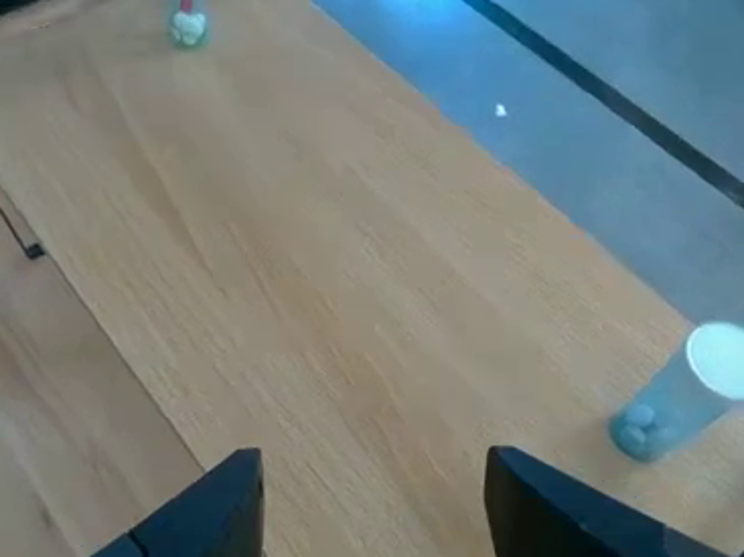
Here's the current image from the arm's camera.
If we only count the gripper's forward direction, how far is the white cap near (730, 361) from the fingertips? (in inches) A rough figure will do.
3
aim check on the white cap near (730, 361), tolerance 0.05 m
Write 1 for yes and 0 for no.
0
